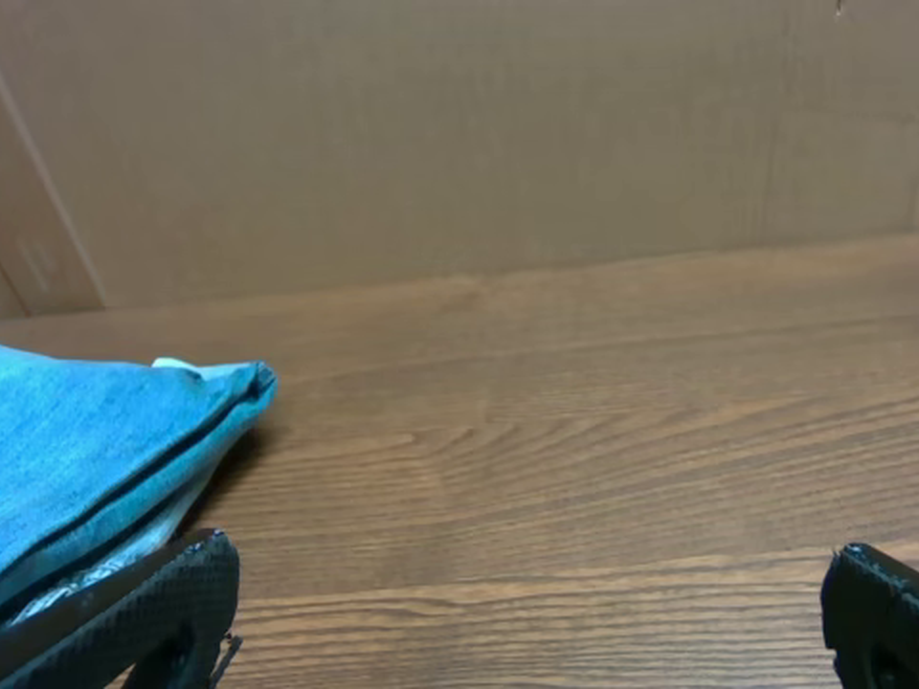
lateral correction for the royal blue garment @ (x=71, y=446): left 247 mm
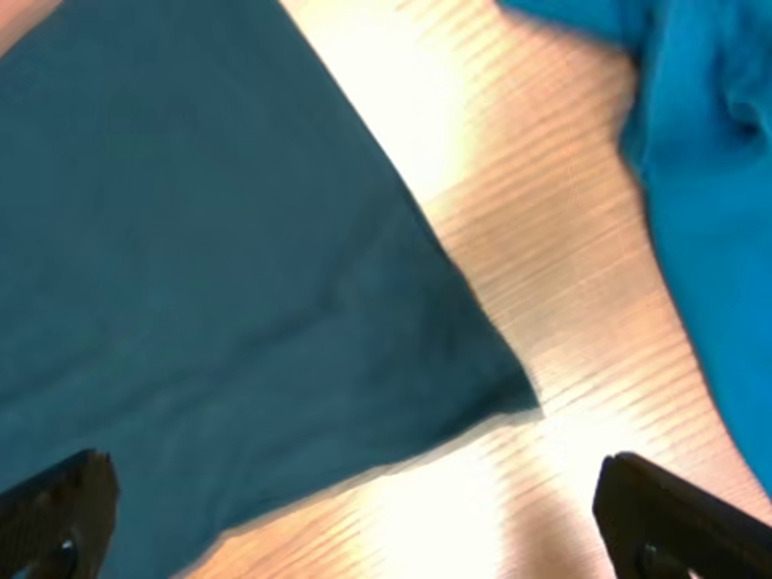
lateral correction for the fabric @ (x=158, y=288): left 147 mm
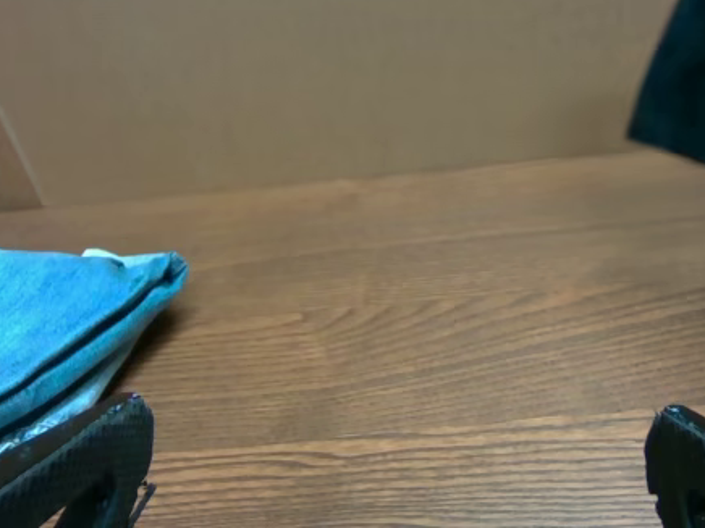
lateral correction for the cloth @ (x=16, y=325): left 243 mm
